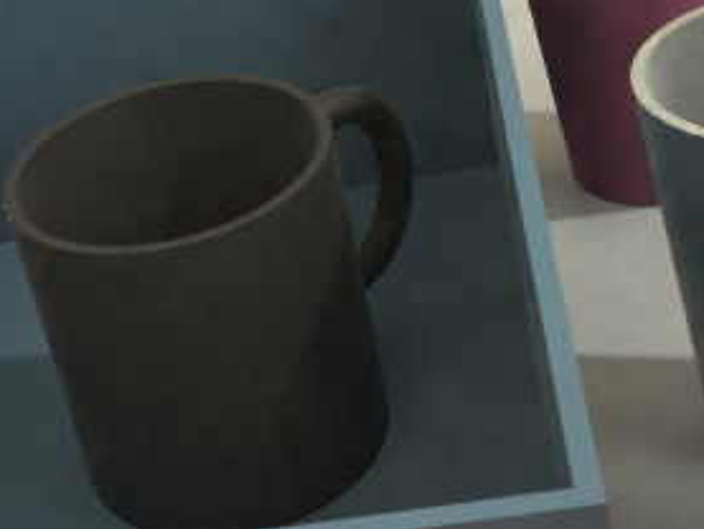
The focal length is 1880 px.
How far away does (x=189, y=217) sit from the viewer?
0.516m

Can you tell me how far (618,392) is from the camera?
50.3 centimetres

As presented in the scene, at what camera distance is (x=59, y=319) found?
1.486ft

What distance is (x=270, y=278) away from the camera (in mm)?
441

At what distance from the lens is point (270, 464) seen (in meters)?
0.466
